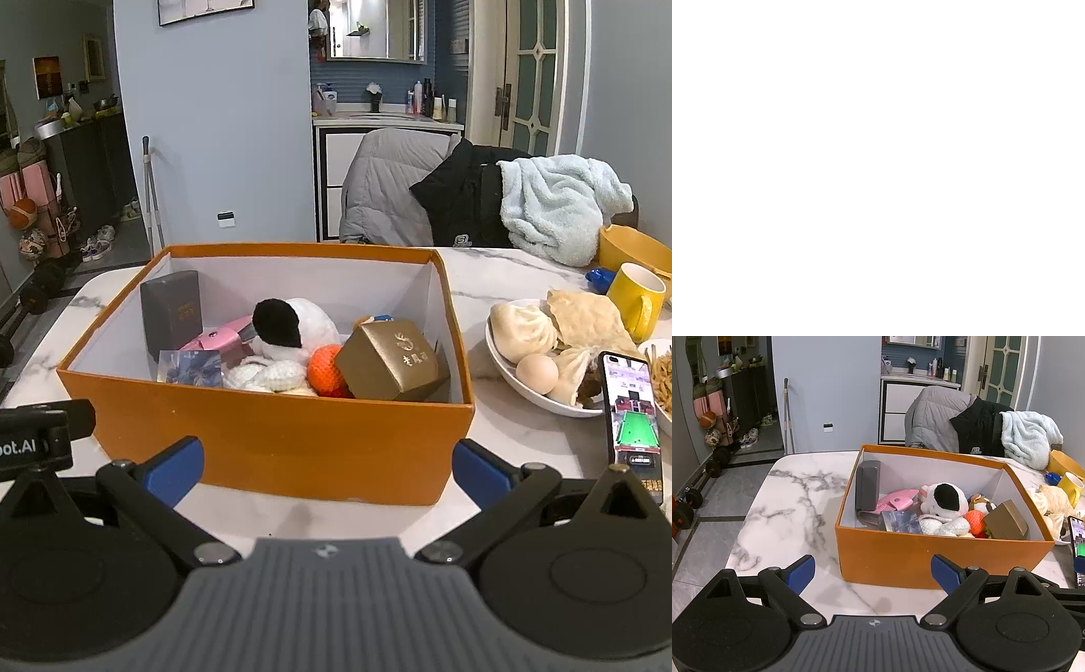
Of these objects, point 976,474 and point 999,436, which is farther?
point 999,436

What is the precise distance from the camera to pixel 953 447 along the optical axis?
94.2cm

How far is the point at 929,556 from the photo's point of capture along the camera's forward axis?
0.23m

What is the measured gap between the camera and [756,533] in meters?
0.35

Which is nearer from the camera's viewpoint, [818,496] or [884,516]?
[884,516]

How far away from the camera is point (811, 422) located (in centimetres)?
175.1

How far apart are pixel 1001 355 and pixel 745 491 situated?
2.46 meters

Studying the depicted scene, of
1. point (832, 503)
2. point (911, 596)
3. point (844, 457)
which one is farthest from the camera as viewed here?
point (844, 457)

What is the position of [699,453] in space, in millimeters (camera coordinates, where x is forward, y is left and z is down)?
(1753, 2055, -601)

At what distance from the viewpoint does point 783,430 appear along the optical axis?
67.36 inches

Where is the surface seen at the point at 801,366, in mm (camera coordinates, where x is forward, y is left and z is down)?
(1394, 621, -1124)

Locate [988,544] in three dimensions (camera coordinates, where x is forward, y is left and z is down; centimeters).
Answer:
(21.4, -12.4, 4.5)

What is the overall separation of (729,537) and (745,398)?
2094 millimetres

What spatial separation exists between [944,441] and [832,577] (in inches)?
33.64

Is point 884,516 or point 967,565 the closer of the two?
point 967,565

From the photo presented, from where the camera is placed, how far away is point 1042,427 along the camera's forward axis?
1.969 feet

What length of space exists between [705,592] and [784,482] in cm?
44.9

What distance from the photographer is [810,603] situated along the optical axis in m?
0.26

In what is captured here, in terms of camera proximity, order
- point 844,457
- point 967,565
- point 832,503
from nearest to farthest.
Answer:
point 967,565
point 832,503
point 844,457

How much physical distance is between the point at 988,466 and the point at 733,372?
3.05 meters

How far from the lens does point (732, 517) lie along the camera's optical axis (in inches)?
52.89

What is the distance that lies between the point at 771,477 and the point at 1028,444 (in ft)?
2.76

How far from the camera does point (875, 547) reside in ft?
0.77
